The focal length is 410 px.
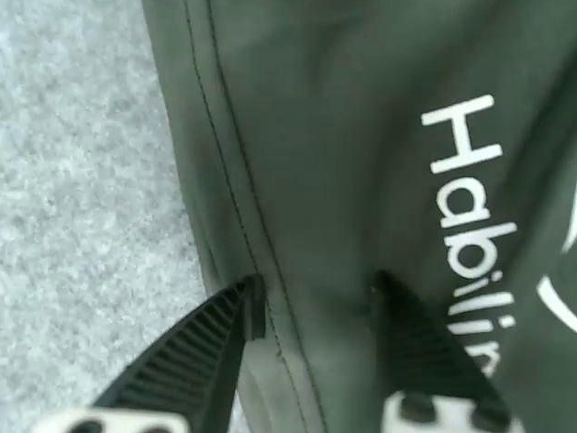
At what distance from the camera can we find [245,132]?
4.50 inches

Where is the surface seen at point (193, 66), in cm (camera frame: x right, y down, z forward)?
(-2.6, -4.0, 11.2)

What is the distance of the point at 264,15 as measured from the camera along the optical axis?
4.22 inches

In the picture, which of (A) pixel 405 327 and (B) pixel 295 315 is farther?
(B) pixel 295 315

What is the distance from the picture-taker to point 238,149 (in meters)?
0.115

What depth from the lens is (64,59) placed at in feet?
0.394

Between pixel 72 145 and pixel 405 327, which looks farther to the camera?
pixel 72 145

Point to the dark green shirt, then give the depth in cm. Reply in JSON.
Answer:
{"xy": [345, 115], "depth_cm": 11.2}

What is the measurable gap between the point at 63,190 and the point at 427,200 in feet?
0.358

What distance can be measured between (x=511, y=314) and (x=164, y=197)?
0.349 ft

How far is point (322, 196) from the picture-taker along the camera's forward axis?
4.60 inches

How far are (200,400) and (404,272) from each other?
2.61 inches

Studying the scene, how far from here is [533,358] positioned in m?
0.120

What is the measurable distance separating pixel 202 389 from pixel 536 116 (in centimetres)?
10.5

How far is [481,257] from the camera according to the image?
11.7 centimetres

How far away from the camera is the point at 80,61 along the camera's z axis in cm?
12.0

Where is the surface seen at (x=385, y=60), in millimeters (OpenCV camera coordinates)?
(25, -41, 108)

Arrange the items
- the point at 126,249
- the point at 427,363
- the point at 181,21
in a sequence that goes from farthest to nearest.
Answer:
the point at 126,249 > the point at 181,21 > the point at 427,363
